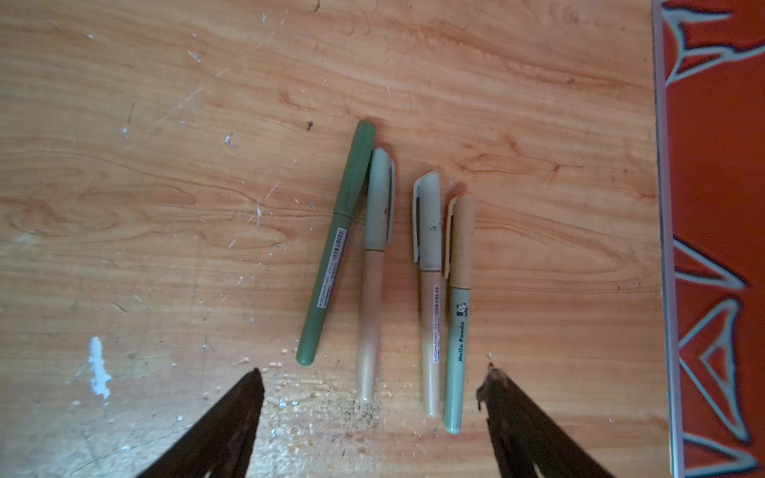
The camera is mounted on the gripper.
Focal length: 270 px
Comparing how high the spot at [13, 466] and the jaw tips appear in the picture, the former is lower.
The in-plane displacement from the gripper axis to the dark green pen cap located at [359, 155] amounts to 0.2 inches left and 2.1 inches up.
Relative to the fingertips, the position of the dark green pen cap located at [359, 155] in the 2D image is higher.
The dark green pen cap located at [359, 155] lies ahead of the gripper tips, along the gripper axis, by 4.0 inches.
